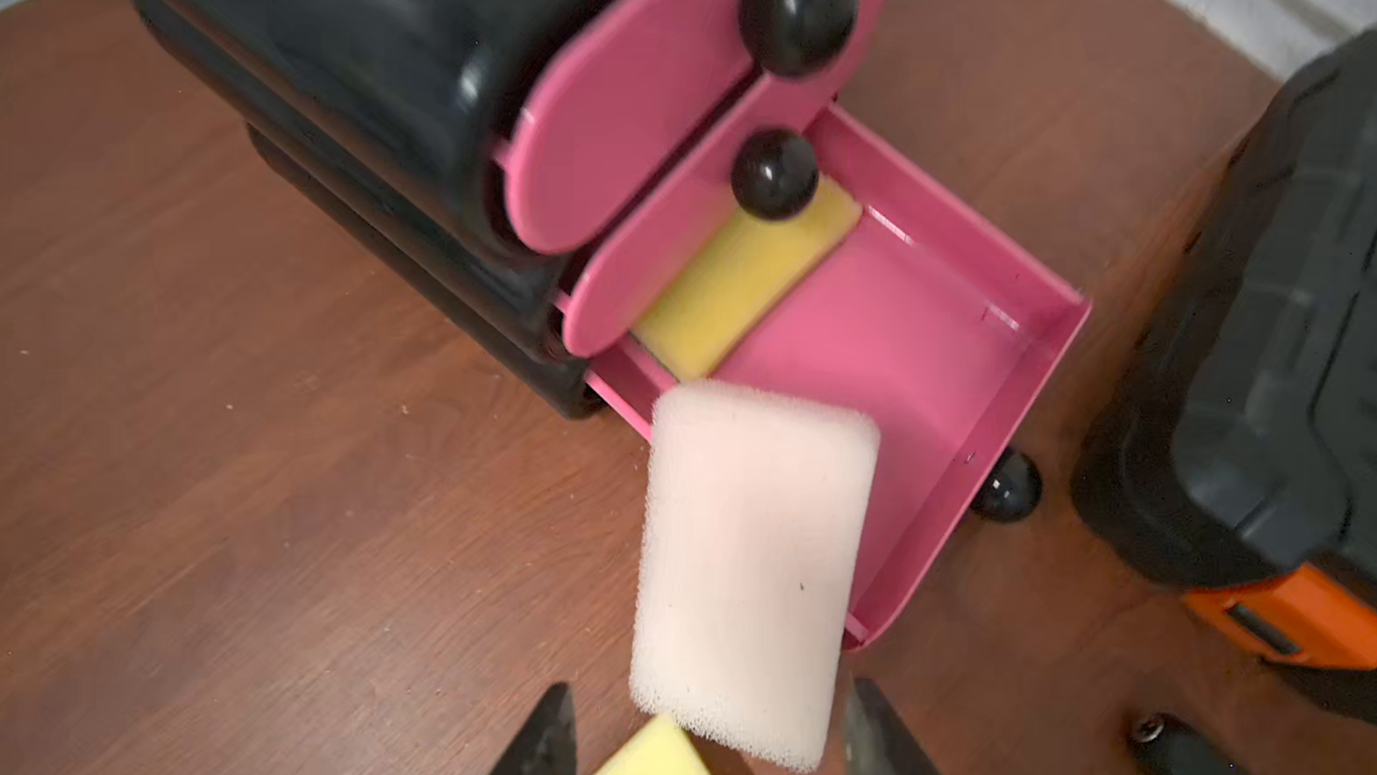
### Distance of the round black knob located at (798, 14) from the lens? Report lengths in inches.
The round black knob located at (798, 14) sits about 5.8 in away.

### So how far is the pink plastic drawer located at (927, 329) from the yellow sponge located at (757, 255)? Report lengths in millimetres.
88 mm or so.

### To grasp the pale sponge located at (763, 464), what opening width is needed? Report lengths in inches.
Roughly 2.6 in.

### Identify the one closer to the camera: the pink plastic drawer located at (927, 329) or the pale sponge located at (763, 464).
It looks like the pale sponge is nearer.

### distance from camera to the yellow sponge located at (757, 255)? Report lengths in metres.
Estimated at 0.271 m.

